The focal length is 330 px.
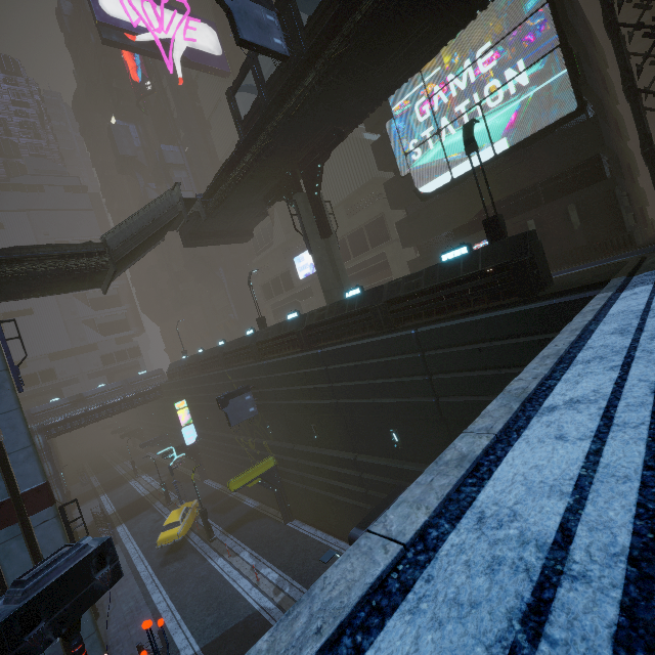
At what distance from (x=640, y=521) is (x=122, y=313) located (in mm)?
90494

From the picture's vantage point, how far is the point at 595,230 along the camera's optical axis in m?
16.3

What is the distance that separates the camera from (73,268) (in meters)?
18.2

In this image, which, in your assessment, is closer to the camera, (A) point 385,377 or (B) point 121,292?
(A) point 385,377

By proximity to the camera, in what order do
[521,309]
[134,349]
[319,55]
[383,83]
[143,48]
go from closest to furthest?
[521,309]
[319,55]
[383,83]
[143,48]
[134,349]

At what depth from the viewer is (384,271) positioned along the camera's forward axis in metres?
31.4

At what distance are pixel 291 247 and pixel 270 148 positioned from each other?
2524 cm

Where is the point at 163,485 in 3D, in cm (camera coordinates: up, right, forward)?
(-1629, -1693, 3375)

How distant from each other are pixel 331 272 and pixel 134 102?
68.9 m

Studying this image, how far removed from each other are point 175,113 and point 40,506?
5938cm

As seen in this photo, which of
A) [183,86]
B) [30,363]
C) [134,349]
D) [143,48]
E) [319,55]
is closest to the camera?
[319,55]

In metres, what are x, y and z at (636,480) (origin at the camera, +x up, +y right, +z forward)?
(-0.77, 1.56, 1.66)

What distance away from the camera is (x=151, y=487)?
40906 mm

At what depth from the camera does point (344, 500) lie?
62.3 feet

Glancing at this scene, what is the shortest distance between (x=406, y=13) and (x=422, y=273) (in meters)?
9.51

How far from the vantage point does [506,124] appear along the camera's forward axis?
17.7 metres

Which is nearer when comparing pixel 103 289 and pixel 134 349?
pixel 103 289

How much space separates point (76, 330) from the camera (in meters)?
70.4

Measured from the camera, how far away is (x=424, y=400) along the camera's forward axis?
43.3 ft

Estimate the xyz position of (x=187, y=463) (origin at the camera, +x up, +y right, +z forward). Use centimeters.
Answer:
(-1804, -1858, 4356)

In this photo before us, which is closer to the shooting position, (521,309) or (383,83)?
(521,309)

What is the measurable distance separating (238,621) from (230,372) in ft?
49.5

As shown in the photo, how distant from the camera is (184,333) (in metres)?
74.3
